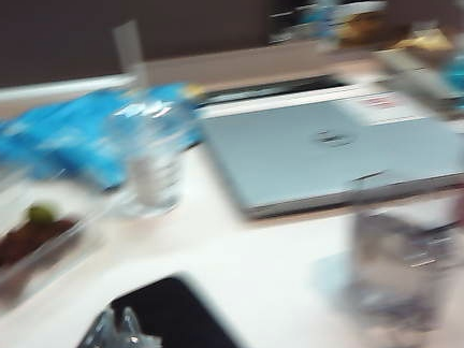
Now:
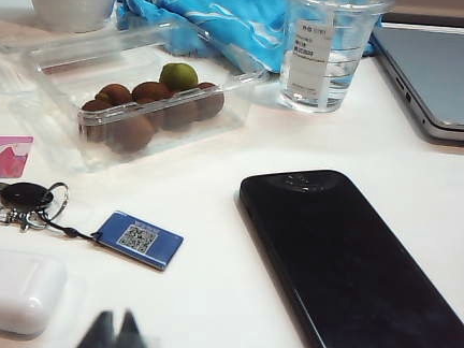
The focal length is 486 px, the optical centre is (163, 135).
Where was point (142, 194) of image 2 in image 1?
[29, 340]
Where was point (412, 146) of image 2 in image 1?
[236, 227]
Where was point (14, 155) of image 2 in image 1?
out of view
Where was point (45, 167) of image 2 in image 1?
out of view
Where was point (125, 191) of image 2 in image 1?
[14, 341]
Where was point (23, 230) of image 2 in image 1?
out of view
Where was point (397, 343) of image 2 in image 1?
out of view
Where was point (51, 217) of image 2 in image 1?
out of view
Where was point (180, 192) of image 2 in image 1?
[61, 327]
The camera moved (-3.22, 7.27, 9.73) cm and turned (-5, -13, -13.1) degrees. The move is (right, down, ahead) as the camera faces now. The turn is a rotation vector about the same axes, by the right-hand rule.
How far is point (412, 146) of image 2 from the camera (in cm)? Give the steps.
Match in image 1: (236, 227)
Lens distortion: small
With the camera's turn undone = (236, 227) rotated by (5, 13, 13.1) degrees = (332, 215)
Disparity in x = 332 - 412 = -80 px
Pixels from centre = 332 - 163 = 169 px
Depth = (focal length × move right - pixels from centre × move ahead) / disparity = (486 × (-3.22) - 169 × 9.73) / (-80) = (-1564.92 - 1644.37) / (-80) = -3209.29 / (-80) = 40.1 cm
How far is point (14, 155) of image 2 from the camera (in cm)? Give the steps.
Match in image 1: out of view, so can't triangulate
Depth by eye ≈ 37.1 cm
